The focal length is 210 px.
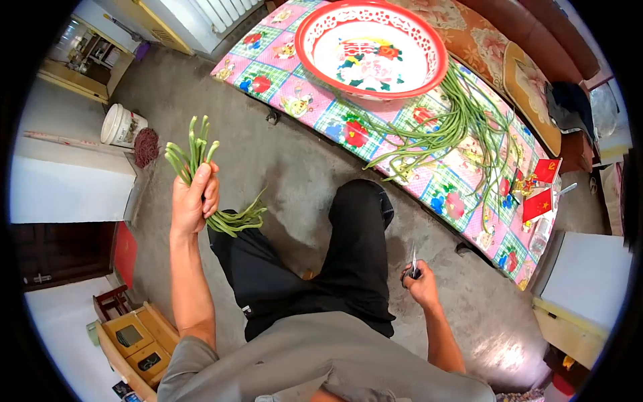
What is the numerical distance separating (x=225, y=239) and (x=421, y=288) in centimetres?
53.5

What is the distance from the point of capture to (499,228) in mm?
408

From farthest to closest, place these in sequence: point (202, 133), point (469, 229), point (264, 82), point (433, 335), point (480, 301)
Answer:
point (480, 301), point (264, 82), point (469, 229), point (433, 335), point (202, 133)

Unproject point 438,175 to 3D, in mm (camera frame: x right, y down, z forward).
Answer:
(270, -62, 433)

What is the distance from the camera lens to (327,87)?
1.498 feet

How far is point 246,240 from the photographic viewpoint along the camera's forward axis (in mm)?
539

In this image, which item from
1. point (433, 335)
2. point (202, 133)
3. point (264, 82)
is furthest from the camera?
point (264, 82)

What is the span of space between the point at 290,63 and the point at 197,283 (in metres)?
0.58

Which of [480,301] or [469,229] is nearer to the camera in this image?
[469,229]

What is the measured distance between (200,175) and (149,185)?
51.51 inches

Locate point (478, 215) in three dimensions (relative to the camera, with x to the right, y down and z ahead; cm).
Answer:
(39.3, 3.5, 41.8)

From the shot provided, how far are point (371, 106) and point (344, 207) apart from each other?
25.1cm

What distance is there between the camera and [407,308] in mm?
910

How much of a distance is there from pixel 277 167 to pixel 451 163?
77.9 cm

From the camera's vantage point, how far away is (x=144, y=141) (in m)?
0.96

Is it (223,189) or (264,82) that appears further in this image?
(223,189)

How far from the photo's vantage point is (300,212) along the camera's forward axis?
958 mm

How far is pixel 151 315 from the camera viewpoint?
0.96 metres

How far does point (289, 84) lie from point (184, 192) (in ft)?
1.23

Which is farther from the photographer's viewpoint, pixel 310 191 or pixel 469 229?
pixel 310 191

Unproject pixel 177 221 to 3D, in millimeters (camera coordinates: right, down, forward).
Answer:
(-236, 31, 268)

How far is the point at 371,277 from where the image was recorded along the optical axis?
0.46 meters

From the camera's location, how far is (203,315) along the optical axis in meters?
0.31
